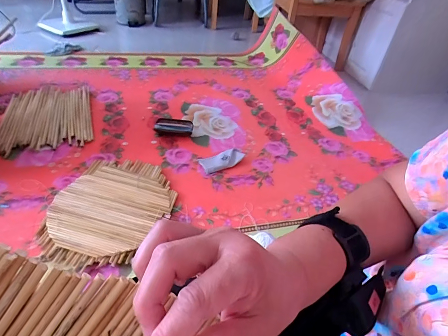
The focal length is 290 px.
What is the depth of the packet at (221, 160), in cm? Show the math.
Edges: (202, 167), (244, 153)
Actual span ≈ 17.4 cm
Span in pixels = √((244 - 202)² + (167 - 153)²) = 44 px
Distance from the camera = focal length × actual span / span in pixels = 290 × 17.4 / 44 = 114.7 cm
